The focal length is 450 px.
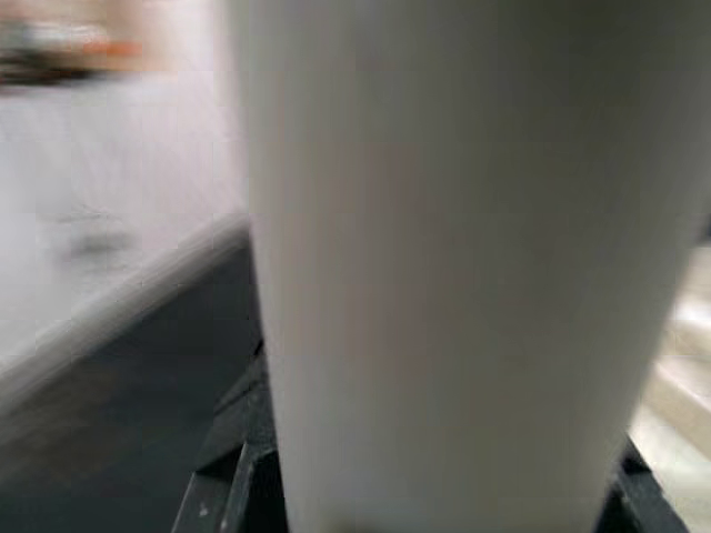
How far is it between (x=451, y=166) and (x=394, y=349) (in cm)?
2.1

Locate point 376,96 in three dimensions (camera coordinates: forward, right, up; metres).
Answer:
(0.041, 0.002, 0.015)

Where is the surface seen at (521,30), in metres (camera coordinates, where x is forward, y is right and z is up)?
(0.037, 0.014, 0.019)

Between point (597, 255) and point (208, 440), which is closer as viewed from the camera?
point (597, 255)

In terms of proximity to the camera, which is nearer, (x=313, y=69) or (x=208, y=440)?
(x=313, y=69)

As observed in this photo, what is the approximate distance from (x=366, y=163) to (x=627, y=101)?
23mm

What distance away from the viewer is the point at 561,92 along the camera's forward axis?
38 millimetres

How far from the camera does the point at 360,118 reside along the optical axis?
4.2 centimetres

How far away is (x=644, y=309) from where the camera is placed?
0.161ft

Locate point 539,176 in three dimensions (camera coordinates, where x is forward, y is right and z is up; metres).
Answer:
(0.041, 0.016, 0.008)

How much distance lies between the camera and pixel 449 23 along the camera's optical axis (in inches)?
1.48

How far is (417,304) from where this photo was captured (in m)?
0.048

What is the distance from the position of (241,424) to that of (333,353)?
0.024 meters

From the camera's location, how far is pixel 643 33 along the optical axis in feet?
0.119

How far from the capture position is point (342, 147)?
0.043 m

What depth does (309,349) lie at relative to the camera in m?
0.055

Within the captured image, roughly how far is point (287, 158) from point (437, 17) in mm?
19

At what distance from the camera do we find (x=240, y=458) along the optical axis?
0.207 feet

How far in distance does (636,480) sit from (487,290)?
4.2cm

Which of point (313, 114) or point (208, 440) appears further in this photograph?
point (208, 440)
